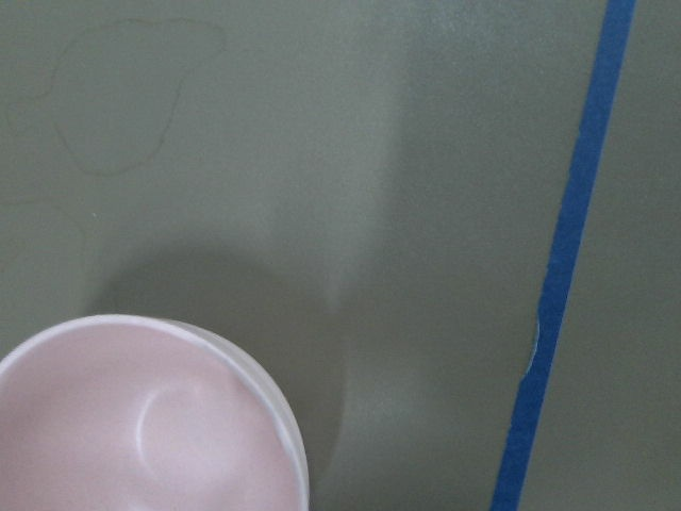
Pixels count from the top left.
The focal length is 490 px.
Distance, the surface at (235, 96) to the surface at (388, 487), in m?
roughly 0.172 m

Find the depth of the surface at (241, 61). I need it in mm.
roughly 207 mm

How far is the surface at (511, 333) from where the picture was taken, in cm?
roughly 19.1 cm

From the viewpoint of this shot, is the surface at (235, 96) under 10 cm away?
no

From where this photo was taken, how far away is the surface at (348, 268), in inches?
roughly 7.9 in

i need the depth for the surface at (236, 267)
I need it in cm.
roughly 20.7 cm

